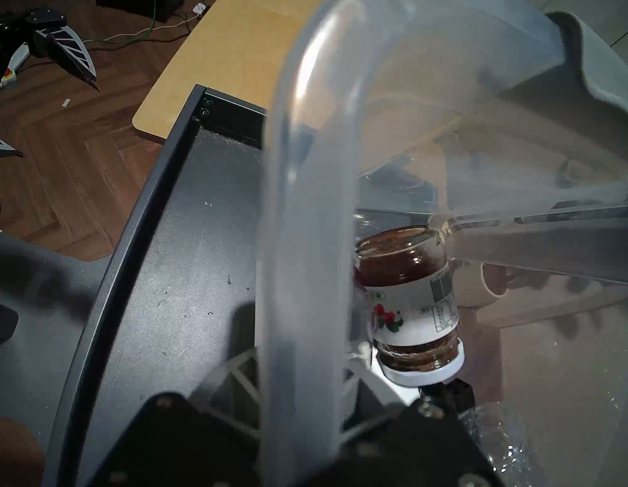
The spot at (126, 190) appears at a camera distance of 1.080m.
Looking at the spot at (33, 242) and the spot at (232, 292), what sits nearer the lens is the spot at (232, 292).
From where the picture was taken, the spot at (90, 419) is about 0.233m away.
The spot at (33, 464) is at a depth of 0.664m.
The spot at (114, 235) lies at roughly 1.010m from the camera.
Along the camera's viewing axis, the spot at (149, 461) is 0.052m out.
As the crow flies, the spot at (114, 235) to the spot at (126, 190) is 0.186m.
